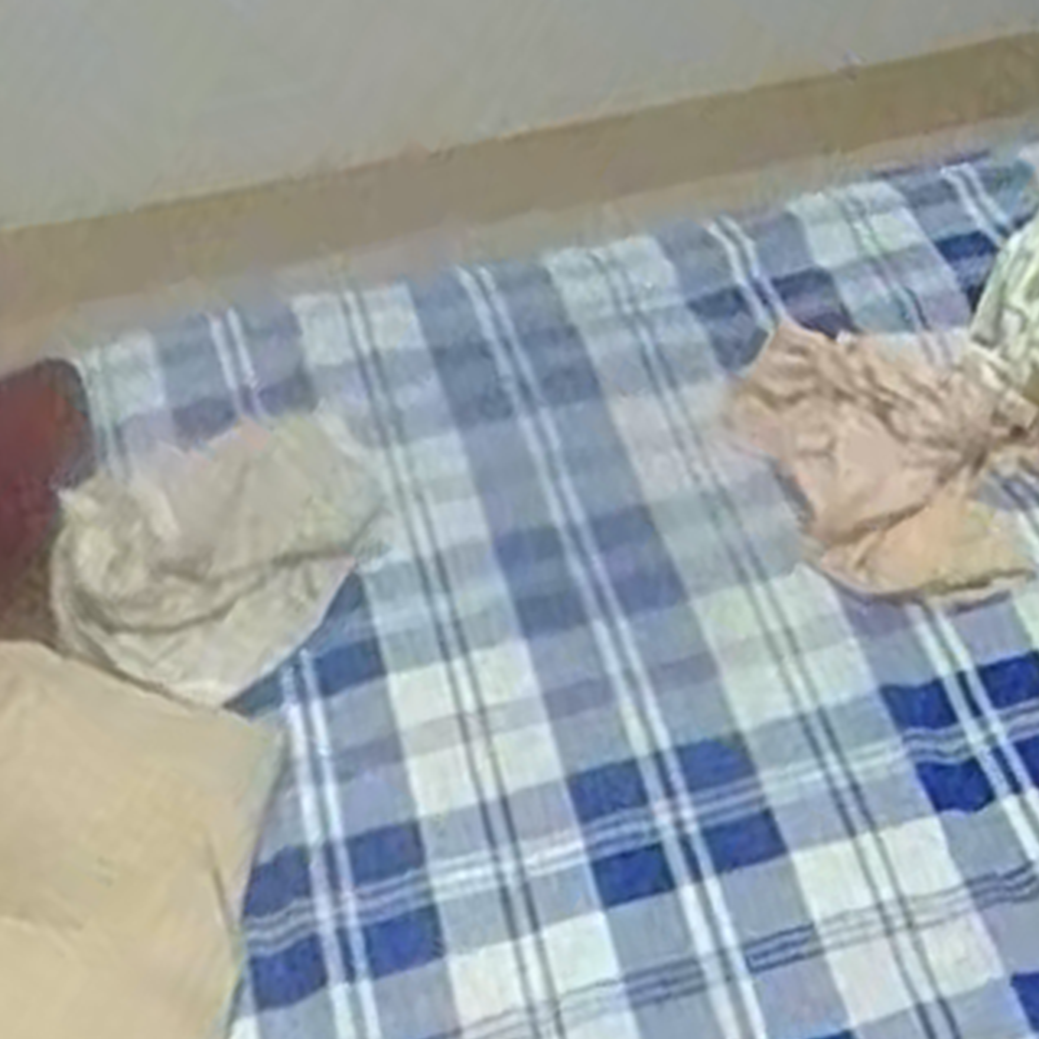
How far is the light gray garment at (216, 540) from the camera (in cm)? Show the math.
Edge pixels: (50, 550), (367, 550)
Physical size: about 15.2 cm
Size in pixels = 367 - 50 = 317 px
Focal length: about 1870 px
Depth = focal length * physical size / size in pixels = 1870 * 15.2 / 317 = 89.7 cm
